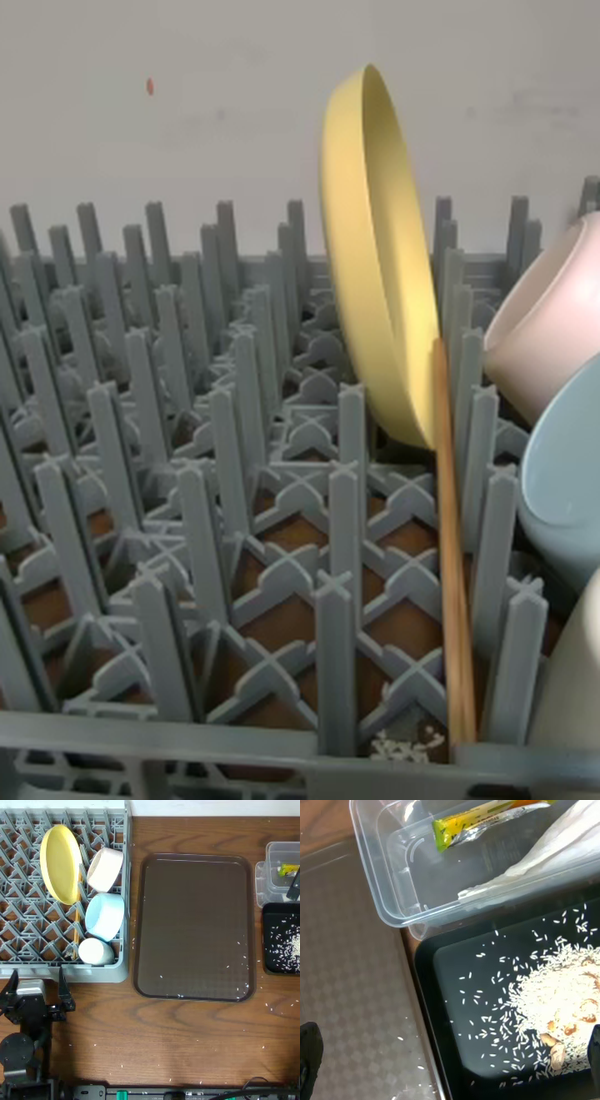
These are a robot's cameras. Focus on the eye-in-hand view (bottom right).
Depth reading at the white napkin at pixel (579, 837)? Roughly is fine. 11 inches.
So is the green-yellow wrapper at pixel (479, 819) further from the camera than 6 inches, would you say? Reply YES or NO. YES.
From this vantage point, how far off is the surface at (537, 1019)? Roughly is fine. 11 inches.
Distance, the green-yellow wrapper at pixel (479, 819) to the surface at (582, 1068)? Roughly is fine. 11 inches.
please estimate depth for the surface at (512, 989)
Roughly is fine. 12 inches.
